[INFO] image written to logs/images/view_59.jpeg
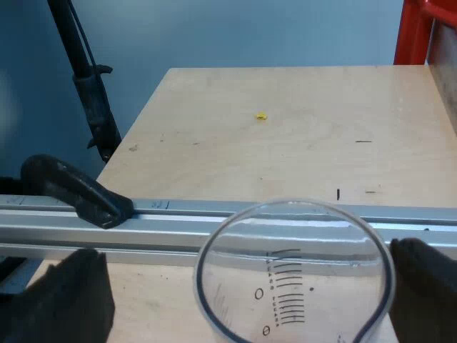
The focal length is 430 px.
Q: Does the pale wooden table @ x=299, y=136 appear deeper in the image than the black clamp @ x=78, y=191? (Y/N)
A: Y
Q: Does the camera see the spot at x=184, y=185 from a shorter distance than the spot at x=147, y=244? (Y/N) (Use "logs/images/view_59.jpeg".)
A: N
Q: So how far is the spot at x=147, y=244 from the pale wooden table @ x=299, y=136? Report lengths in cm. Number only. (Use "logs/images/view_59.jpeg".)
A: 16.7
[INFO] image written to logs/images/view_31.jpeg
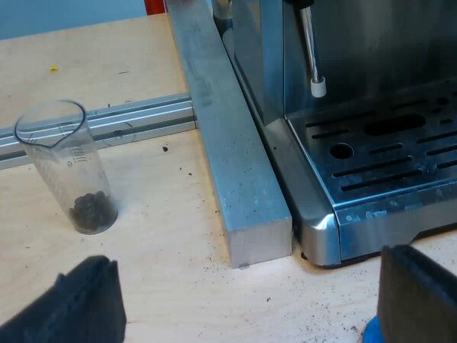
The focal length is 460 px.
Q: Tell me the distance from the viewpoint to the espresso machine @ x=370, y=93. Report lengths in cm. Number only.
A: 43.0
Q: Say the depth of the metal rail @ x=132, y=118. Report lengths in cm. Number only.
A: 48.2
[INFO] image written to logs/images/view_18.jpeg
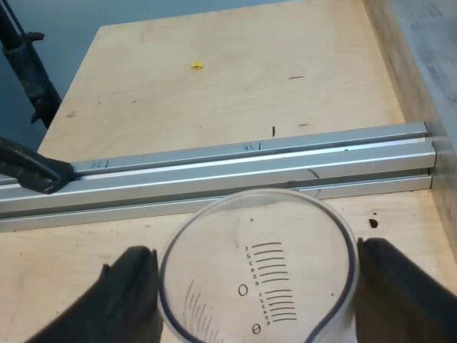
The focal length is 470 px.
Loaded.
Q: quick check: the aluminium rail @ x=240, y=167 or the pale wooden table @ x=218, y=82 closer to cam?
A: aluminium rail
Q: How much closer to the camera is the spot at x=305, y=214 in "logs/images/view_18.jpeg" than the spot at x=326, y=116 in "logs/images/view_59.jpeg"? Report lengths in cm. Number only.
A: 24.8
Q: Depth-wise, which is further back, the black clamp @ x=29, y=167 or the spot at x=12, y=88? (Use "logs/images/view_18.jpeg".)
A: spot at x=12, y=88
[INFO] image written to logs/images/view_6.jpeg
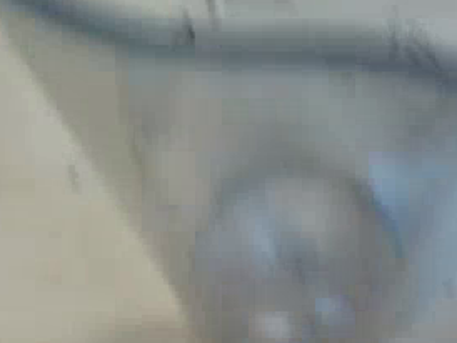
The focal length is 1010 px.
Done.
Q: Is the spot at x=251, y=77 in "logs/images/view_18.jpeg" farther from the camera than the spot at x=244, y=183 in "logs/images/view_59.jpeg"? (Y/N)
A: Y
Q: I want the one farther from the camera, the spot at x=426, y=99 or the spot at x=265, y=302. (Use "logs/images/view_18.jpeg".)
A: spot at x=426, y=99
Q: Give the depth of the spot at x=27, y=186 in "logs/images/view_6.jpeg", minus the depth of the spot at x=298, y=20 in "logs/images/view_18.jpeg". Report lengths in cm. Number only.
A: -26.4
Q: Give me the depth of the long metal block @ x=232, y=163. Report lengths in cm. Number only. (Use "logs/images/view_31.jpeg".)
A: 39.2
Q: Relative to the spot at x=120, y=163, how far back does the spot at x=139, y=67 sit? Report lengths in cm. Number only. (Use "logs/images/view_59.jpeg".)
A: 69.0
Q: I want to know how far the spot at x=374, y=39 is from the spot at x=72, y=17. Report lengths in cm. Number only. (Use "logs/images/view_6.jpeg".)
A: 5.9
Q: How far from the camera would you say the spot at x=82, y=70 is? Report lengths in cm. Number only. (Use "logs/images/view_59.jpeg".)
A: 64.0
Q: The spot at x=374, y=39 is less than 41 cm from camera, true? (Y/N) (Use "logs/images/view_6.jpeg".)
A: Y
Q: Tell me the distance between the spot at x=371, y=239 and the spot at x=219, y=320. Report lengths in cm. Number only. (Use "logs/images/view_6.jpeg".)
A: 3.0
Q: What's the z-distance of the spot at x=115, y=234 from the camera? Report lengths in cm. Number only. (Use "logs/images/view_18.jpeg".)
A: 29.6
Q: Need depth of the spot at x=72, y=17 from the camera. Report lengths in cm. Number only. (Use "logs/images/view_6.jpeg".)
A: 20.3
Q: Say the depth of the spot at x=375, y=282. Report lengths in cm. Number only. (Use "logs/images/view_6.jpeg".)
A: 17.3
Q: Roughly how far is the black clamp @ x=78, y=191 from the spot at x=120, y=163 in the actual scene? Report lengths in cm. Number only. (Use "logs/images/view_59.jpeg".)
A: 9.7
